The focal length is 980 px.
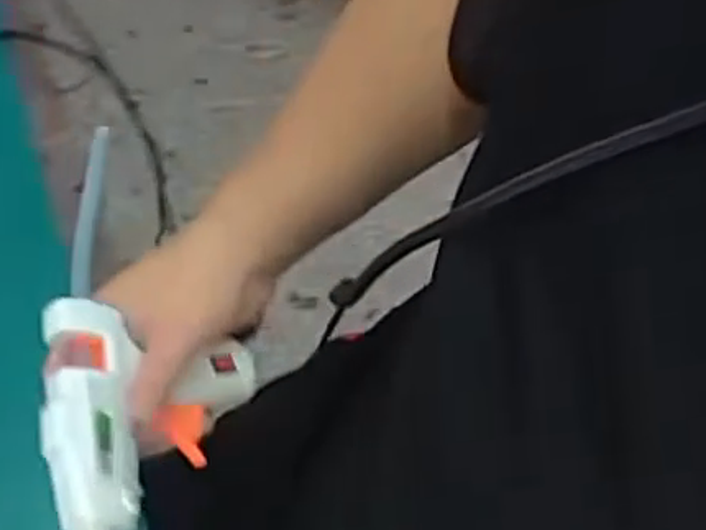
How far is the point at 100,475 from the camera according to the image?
1.335 feet

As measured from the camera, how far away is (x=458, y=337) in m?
0.695

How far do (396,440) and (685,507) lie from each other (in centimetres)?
20.5

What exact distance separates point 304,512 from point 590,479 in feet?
0.674

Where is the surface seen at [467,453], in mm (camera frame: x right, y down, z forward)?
(82, 137, 702)

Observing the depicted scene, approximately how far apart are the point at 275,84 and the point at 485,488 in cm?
112.0

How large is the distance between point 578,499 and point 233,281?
34.8 cm

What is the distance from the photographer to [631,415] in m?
0.685

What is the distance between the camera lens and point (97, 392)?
420 millimetres

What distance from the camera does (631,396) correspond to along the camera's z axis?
686 millimetres

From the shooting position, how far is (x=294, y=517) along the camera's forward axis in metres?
0.700

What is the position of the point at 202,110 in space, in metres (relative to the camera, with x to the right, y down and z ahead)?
(-0.254, -0.257, 1.653)

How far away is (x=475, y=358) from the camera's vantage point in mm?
697

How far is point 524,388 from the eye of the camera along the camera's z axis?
69.6cm

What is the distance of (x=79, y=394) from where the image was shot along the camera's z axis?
418 millimetres

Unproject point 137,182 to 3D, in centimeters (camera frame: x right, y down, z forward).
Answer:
(-35.0, -13.1, 157.9)

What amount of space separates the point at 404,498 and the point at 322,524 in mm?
63
